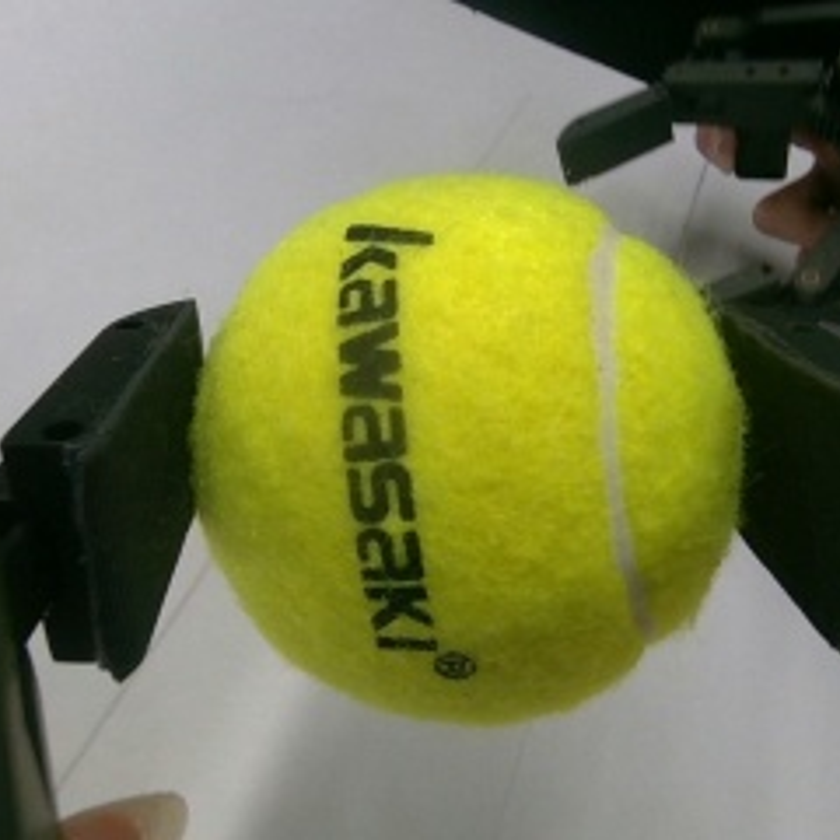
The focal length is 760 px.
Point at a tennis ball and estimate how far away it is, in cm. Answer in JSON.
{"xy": [463, 442], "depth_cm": 6.2}
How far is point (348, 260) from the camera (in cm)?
6.9
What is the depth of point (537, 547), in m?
0.06
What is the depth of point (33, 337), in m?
0.23
